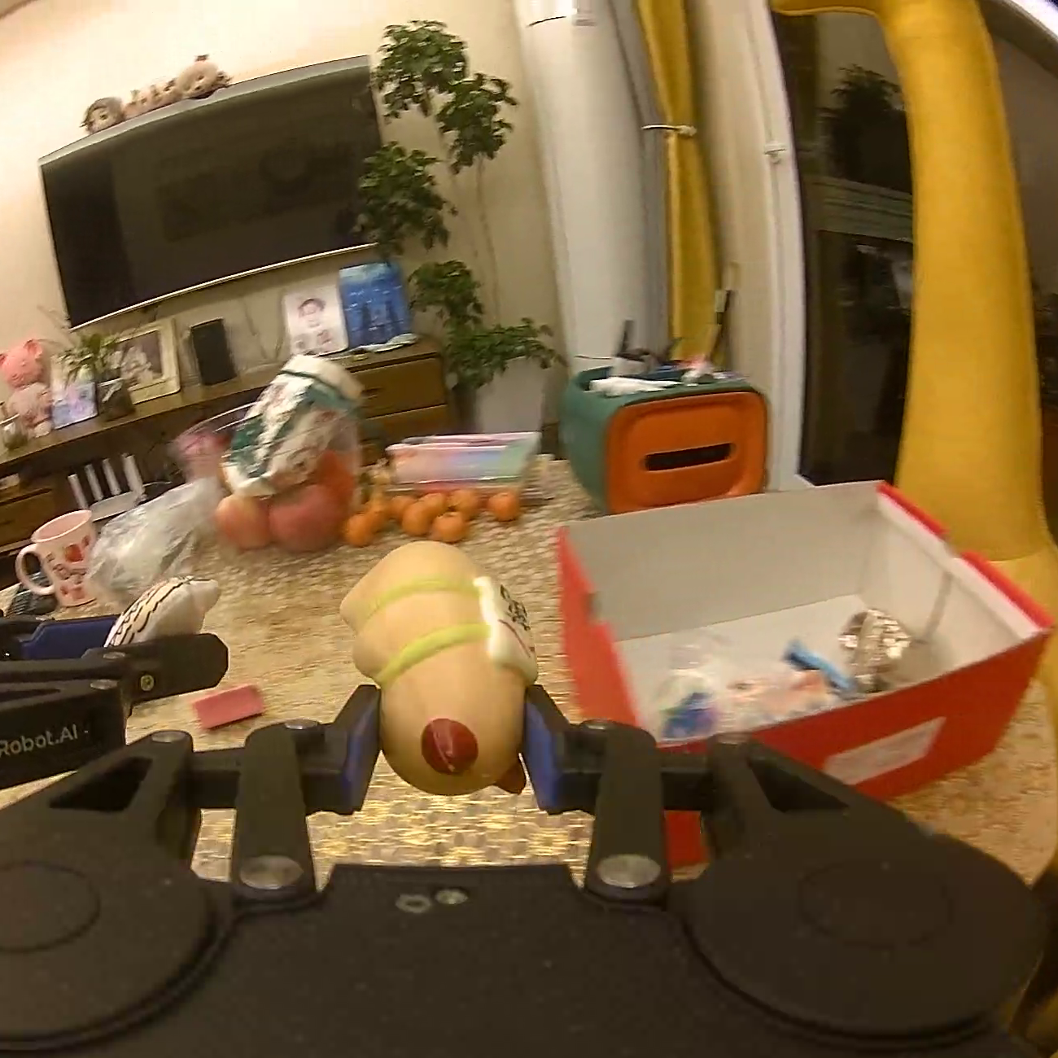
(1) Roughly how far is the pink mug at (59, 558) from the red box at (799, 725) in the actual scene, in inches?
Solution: 28.8 in.
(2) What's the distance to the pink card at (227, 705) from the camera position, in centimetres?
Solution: 42.7 cm.
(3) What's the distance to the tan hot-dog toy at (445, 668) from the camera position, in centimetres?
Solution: 12.7 cm.
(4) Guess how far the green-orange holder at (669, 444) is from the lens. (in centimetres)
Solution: 53.7 cm.
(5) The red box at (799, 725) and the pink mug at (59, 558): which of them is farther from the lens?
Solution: The pink mug.
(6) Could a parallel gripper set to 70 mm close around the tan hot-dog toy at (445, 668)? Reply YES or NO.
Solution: YES.
